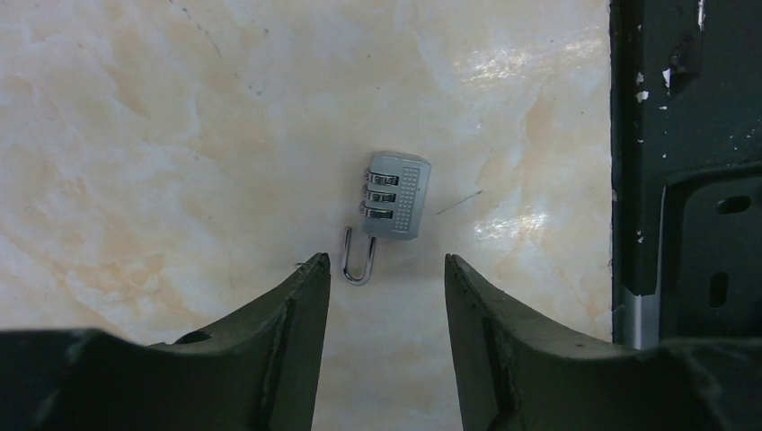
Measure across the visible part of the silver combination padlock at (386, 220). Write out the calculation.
Actual size: about 2.4 cm
Edge pixels: (360, 211), (418, 232)
Size in the image = sqrt((418 - 360)^2 + (232 - 211)^2) = 62 px
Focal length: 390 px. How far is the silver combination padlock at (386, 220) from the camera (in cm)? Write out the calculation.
Distance = focal length * actual size / size in the image = 390 * 2.4 / 62 = 15.1 cm
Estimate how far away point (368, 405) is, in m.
0.196
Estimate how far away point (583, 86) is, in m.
0.139
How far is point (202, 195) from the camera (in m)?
0.162
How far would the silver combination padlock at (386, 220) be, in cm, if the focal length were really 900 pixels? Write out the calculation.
Distance = focal length * actual size / size in the image = 900 * 2.4 / 62 = 34.8 cm
